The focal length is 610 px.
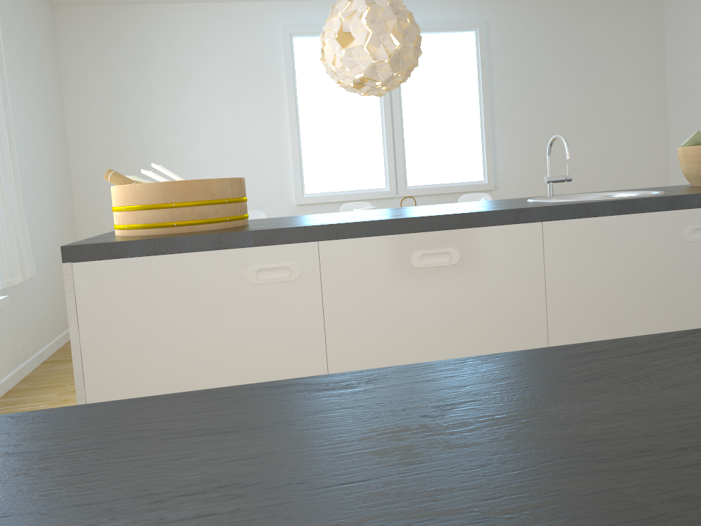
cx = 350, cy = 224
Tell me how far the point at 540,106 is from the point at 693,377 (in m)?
5.93

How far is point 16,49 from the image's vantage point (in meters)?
4.12

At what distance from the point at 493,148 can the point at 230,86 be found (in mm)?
2501

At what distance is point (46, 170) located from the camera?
453 cm

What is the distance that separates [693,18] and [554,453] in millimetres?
6550

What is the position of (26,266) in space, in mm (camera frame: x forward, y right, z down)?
(3623, -1938, 251)

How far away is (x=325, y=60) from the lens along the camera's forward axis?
12.6 feet

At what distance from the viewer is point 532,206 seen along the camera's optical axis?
1.63m

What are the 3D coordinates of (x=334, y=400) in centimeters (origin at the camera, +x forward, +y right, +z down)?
(27, -1, 8)

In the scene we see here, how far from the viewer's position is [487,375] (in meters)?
0.29

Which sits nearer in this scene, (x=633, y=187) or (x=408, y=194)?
(x=408, y=194)

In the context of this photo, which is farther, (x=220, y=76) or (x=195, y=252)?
(x=220, y=76)

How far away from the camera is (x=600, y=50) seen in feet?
19.3

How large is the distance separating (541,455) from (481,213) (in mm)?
1407

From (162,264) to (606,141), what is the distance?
17.9ft

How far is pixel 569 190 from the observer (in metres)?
5.92

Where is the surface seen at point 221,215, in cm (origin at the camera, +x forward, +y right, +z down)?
(164, -35, -3)

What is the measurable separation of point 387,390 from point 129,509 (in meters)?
0.12

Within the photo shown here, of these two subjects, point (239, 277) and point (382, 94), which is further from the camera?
point (382, 94)

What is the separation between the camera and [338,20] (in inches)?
140

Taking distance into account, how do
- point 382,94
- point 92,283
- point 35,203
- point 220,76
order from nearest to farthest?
point 92,283 → point 382,94 → point 35,203 → point 220,76

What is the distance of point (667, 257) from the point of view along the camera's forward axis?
5.50 ft

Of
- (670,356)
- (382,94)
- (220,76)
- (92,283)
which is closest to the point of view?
(670,356)
